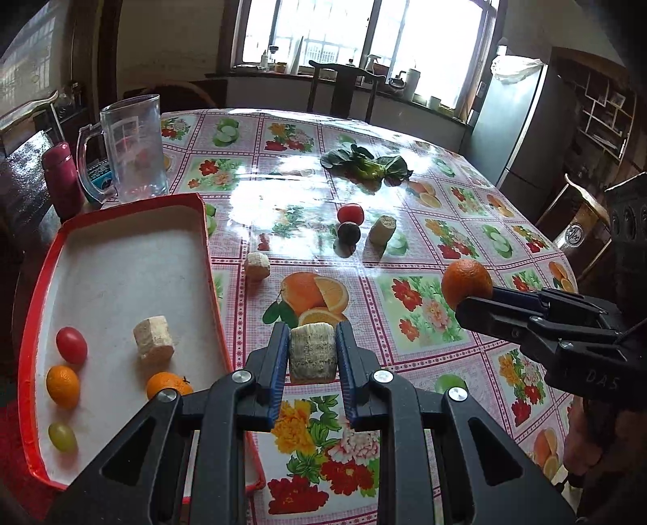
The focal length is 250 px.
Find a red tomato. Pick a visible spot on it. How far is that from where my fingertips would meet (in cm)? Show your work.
Where the fingertips would meet: at (310, 330), depth: about 13.1 cm
Red tomato: at (349, 212), depth: about 29.9 cm
Forward = object depth - fingertip depth = 29.9 - 13.1 = 16.8 cm
Right of the fingertips: about 4.6 cm
Down from the fingertips: about -10.0 cm
Straight-line distance = sqrt(forward^2 + right^2 + down^2) = sqrt(16.8^2 + 4.6^2 + (-10.0)^2) = 20.1 cm
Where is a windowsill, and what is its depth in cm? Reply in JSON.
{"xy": [237, 72], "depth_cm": 116.9}
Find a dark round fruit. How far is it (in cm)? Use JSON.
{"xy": [349, 234], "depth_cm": 28.2}
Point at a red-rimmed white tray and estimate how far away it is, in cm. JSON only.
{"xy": [117, 267], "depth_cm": 20.7}
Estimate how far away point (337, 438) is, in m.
0.15
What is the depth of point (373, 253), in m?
0.29
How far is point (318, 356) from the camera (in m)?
0.10
